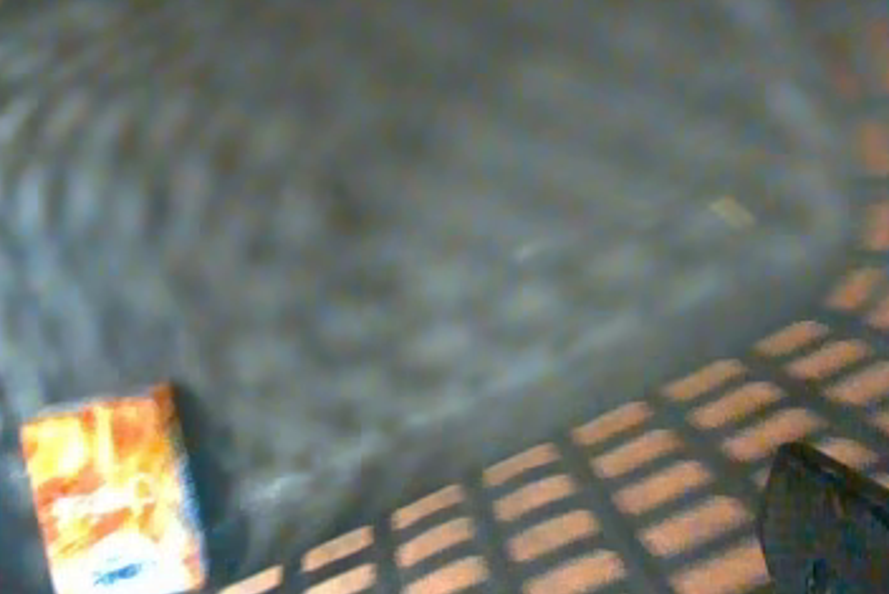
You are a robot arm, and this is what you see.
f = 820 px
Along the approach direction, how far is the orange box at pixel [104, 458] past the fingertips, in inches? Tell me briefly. 6.0 inches.
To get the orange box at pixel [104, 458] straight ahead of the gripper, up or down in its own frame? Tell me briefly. Move the gripper down.
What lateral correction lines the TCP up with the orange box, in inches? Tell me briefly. Roughly 3.7 inches to the left.
